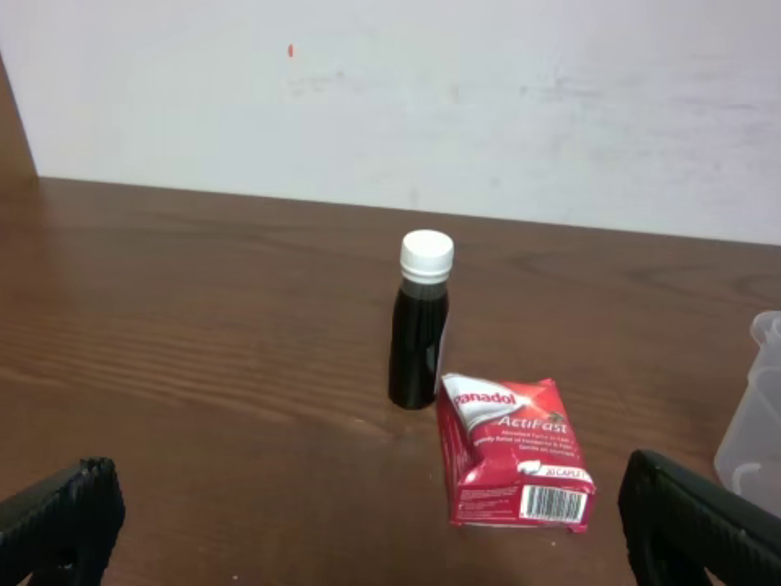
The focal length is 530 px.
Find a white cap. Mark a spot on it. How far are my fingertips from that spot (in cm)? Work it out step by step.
Where the fingertips would meet: at (353, 482), depth ≈ 9.5 cm
White cap: at (425, 243), depth ≈ 30.2 cm
Ahead = object depth - fingertip depth = 30.2 - 9.5 = 20.7 cm
Right of the fingertips ≈ 3.9 cm
Down from the fingertips ≈ -6.3 cm
Total distance = √(ahead² + right² + down²) = √(20.7² + 3.9² + (-6.3)²) = 22.0 cm
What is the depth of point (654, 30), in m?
0.478
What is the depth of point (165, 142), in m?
0.634
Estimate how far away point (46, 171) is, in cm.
69.3
